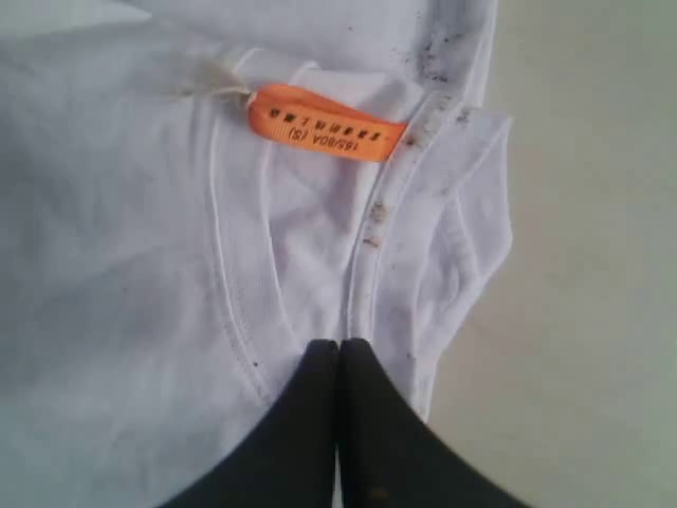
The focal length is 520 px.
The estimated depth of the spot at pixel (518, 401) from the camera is 208 mm.
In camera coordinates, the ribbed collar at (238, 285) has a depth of 205 mm.
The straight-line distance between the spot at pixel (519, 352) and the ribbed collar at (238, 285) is 114 mm.
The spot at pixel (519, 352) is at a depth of 207 mm.
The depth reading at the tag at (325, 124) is 191 mm.
